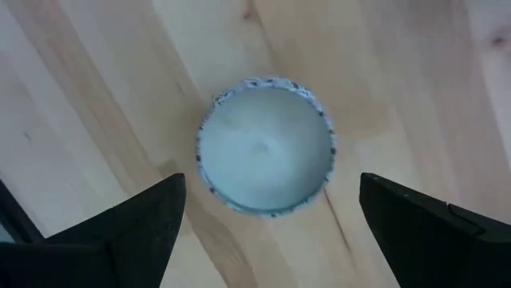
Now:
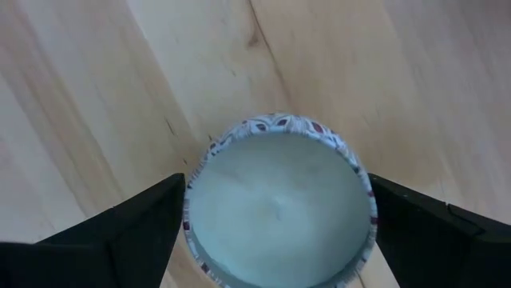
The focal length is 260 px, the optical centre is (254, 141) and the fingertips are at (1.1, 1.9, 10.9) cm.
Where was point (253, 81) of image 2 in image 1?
[247, 49]
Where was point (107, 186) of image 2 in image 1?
[124, 133]
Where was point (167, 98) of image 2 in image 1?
[177, 63]
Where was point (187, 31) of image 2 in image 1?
[194, 7]
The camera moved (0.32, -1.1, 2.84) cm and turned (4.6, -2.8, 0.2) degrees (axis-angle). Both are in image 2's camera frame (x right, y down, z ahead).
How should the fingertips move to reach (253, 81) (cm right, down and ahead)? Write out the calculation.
Same point in image 1: (247, 49)
Lens distortion: small
Without the rotation = (247, 49) rotated by (-4.6, 2.8, -0.2) degrees = (259, 72)
Shift in y = 72 - 81 = -9 px, too small to triangulate
Estimated depth ~ 10.1 cm
Right of the camera = (x - centre x) * depth / focal length = (253 - 254) * 10.1 / 260 = 0.0 cm
Down from the camera = (y - centre y) * depth / focal length = (81 - 141) * 10.1 / 260 = -2.3 cm
Offset = (right, down, depth) - fingertips = (0.0, -2.3, 10.1) - (1.1, 1.9, 10.9) = (-1.1, -4.2, -0.8) cm
Between the fingers? no
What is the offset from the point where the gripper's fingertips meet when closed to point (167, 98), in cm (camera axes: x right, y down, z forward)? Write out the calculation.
Same point in image 1: (177, 63)
Lens distortion: small
Without the rotation = (177, 63) rotated by (-4.6, 2.8, -0.2) degrees = (192, 86)
Shift in x = 192 - 167 = 25 px
Pixels from centre = 192 - 254 = -62 px
Depth = (focal length * move right - pixels from centre * move ahead) / shift = (260 * 0.32 - (-62) * 2.84) / 25 = (83.2 - (-176.08)) / 25 = 259.28 / 25 = 10.4 cm
Right of the camera = (x - centre x) * depth / focal length = (167 - 254) * 10.4 / 260 = -3.5 cm
Down from the camera = (y - centre y) * depth / focal length = (98 - 141) * 10.4 / 260 = -1.7 cm
Offset = (right, down, depth) - fingertips = (-3.5, -1.7, 10.4) - (1.1, 1.9, 10.9) = (-4.6, -3.6, -0.5) cm
Between the fingers? no
